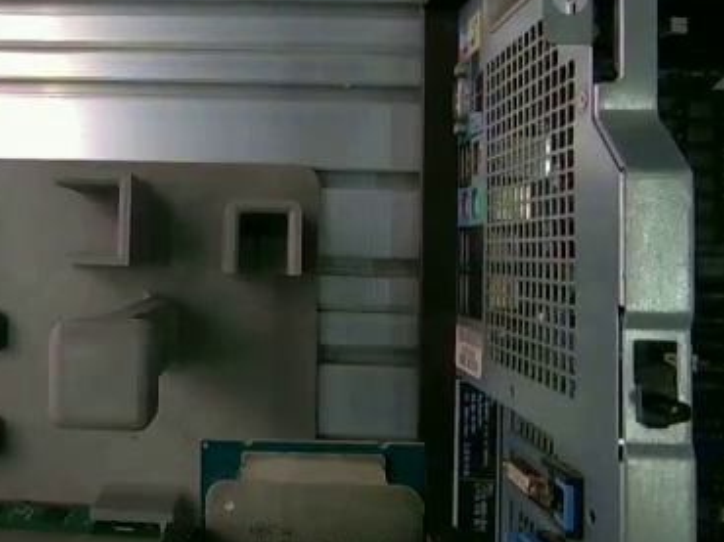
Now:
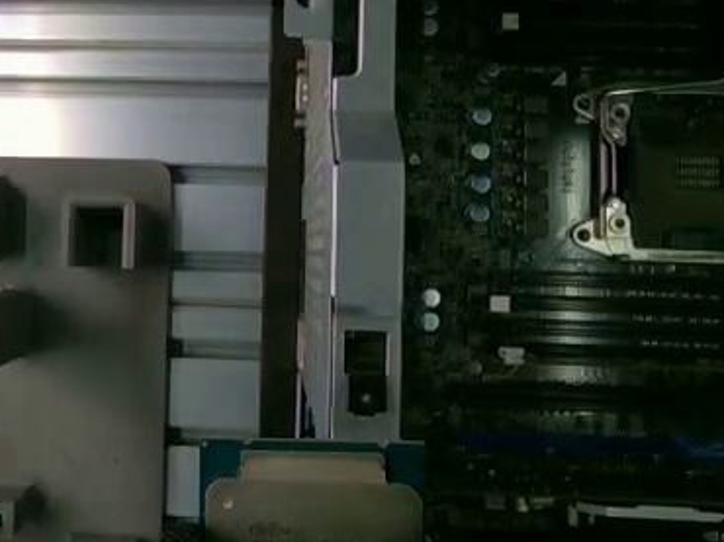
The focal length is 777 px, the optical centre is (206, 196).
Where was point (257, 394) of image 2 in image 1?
[407, 401]
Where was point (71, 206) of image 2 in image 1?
[236, 211]
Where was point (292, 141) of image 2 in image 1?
[449, 146]
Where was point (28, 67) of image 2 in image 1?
[167, 70]
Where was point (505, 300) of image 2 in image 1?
hidden
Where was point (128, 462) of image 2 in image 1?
hidden
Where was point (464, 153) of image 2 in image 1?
hidden
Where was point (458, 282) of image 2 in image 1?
hidden
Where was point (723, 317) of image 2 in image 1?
out of view
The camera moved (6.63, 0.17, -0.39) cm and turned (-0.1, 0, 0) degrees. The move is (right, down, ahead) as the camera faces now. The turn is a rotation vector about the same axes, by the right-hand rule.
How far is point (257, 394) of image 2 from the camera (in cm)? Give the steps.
In image 1: (407, 401)
Lens distortion: small
With the camera's turn undone = (407, 401) rotated by (0.1, 0, 0) degrees = (407, 400)
Disparity in x = 407 - 257 = 150 px
Pixels from centre = 407 - 206 = 201 px
Depth = (focal length · move right - pixels from centre · move ahead) / disparity = (777 · 6.63 - 201 · (-0.39)) / 150 = (5151.51 - (-78.39)) / 150 = 5229.9 / 150 = 34.9 cm
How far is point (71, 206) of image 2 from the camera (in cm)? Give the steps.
In image 1: (236, 211)
Lens distortion: small
With the camera's turn undone = (236, 211) rotated by (0.1, 0, 0) degrees = (236, 210)
Disparity in x = 236 - 71 = 165 px
Pixels from centre = 236 - 206 = 30 px
Depth = (focal length · move right - pixels from centre · move ahead) / disparity = (777 · 6.63 - 30 · (-0.39)) / 165 = (5151.51 - (-11.7)) / 165 = 5163.21 / 165 = 31.3 cm
